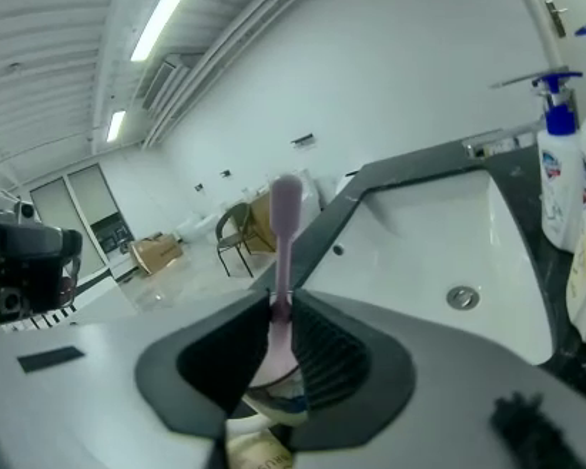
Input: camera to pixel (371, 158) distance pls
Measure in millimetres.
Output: About 2178 millimetres
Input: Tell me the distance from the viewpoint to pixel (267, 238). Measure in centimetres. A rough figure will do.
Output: About 250 centimetres
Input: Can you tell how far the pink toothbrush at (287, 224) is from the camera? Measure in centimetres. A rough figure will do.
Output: About 10 centimetres
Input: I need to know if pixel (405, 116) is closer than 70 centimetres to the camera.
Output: No
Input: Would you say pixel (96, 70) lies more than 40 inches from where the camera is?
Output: Yes
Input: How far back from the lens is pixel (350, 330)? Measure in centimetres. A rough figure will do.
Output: About 8 centimetres
